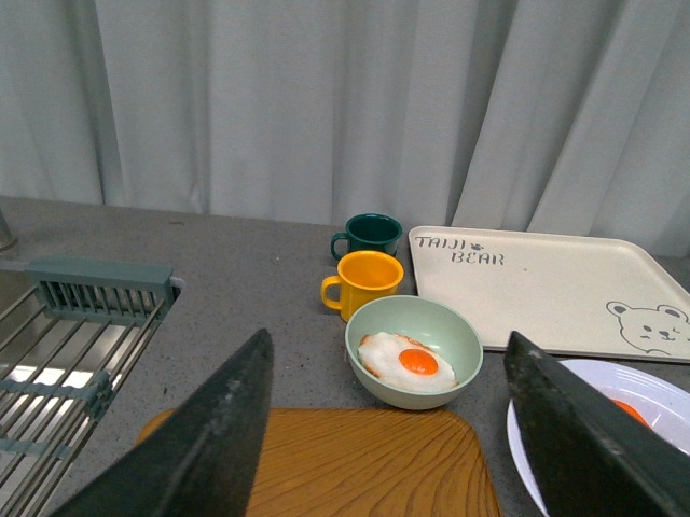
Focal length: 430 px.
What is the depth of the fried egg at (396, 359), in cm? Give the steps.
True size ≈ 10.3 cm
Endpoints: (359, 347), (456, 379)
Size in the image = sqrt((456 - 359)^2 + (379 - 347)^2) = 102 px
Distance = focal length * true size / size in the image = 430 * 10.3 / 102 = 43.4 cm
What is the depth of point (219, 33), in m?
0.576
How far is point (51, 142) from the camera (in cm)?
69.5
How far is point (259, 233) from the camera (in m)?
0.702
